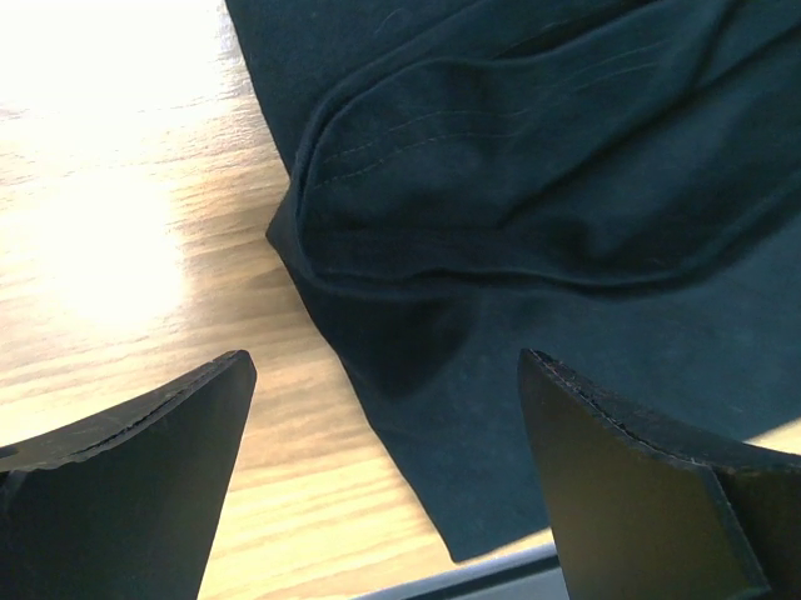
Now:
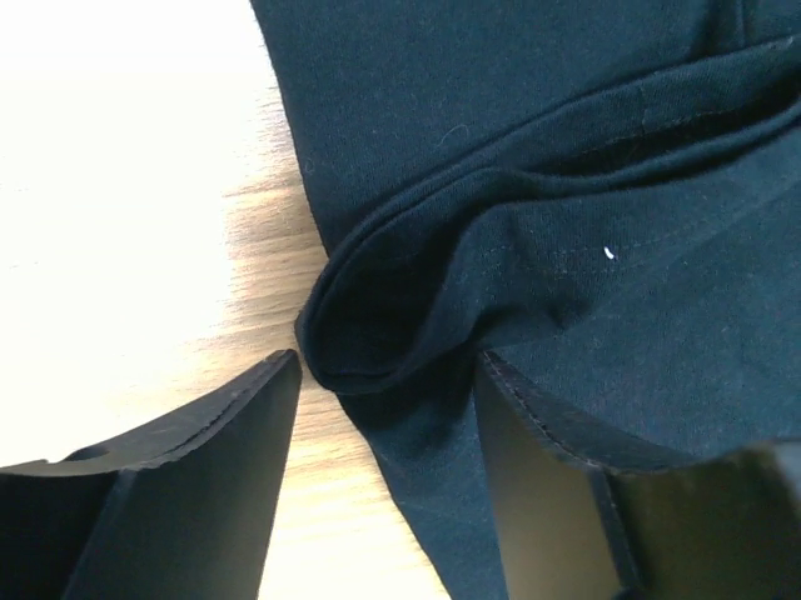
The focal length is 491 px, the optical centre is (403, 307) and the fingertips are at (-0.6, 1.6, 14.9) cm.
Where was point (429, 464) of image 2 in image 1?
[410, 389]
